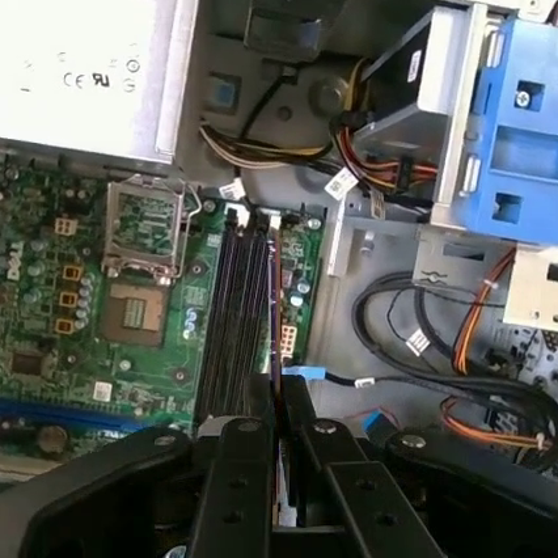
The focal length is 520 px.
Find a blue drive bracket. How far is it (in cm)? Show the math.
Pixel: (528, 146)
Edges: (509, 238), (551, 27)
Span in pixels = sqrt((551 - 509)**2 + (238 - 27)**2) = 215 px
Real span ~ 8.1 cm
Depth = focal length * real span / span in pixels = 520 * 8.1 / 215 = 19.6 cm
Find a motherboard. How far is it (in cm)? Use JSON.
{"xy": [91, 275], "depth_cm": 34.9}
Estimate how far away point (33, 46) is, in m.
0.199
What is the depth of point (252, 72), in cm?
35.2
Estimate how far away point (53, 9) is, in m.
0.198
